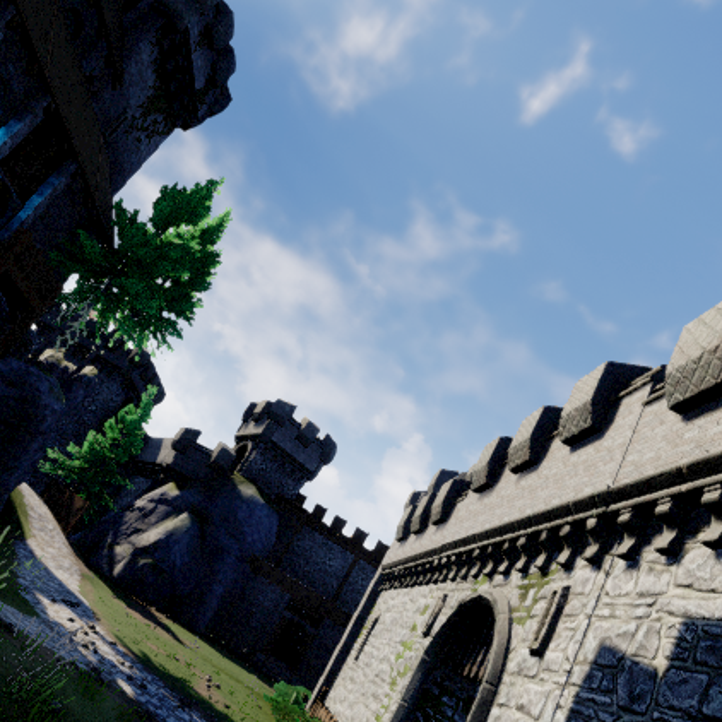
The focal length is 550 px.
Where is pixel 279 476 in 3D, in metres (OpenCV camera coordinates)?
(-6.56, 9.35, 42.24)

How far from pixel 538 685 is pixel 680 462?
4729 millimetres

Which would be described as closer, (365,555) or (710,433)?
(710,433)

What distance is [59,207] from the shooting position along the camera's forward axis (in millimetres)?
22706

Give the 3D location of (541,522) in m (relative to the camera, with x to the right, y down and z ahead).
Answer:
(4.25, 3.95, 13.24)

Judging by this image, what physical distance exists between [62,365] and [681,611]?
1006 inches

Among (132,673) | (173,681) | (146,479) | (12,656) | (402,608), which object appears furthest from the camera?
(146,479)

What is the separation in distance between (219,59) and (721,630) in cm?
3579

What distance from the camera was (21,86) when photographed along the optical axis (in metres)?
18.5

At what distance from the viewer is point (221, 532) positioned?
1370 inches

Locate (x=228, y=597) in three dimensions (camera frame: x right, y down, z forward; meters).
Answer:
(-8.60, 15.40, 33.03)

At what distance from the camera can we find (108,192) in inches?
1045

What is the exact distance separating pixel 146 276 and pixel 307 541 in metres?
26.3

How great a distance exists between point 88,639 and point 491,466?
1360 centimetres

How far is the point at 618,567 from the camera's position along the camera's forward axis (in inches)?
397

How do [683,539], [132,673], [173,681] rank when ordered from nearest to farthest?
[683,539] < [132,673] < [173,681]

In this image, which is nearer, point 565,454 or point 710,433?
point 710,433

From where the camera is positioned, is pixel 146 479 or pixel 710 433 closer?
pixel 710 433

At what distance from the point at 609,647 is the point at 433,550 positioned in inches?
479

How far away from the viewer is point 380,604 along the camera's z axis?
26.1 metres

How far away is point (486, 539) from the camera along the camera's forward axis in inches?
635

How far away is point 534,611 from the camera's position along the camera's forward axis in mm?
11733

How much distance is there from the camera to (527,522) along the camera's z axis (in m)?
13.8
